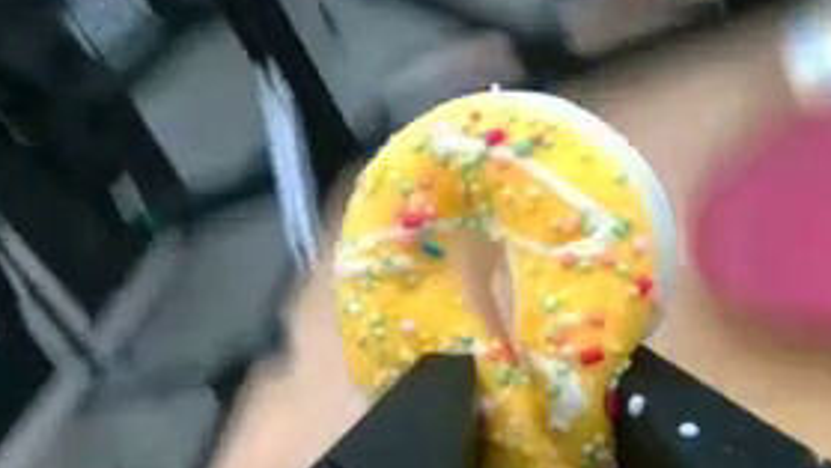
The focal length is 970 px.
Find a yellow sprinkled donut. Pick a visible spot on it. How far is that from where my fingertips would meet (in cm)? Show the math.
Where the fingertips would meet: at (537, 374), depth ~ 10.9 cm
Yellow sprinkled donut: at (507, 171), depth ~ 10.5 cm
Ahead = object depth - fingertip depth = 10.5 - 10.9 = -0.4 cm
Right of the fingertips ~ -0.4 cm
Down from the fingertips ~ -2.3 cm
Distance = sqrt(ahead**2 + right**2 + down**2) = sqrt((-0.4)**2 + (-0.4)**2 + (-2.3)**2) = 2.4 cm
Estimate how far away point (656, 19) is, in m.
0.709
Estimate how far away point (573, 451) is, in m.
0.092
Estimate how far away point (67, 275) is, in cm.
323.4
